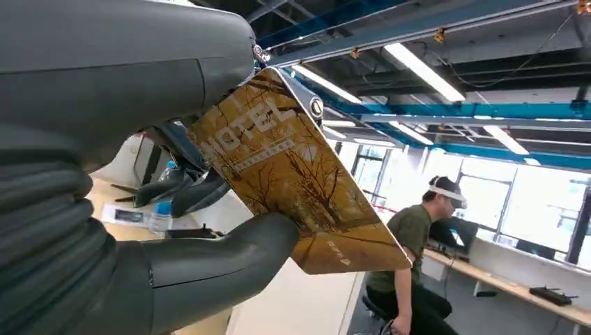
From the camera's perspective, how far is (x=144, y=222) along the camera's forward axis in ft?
3.433
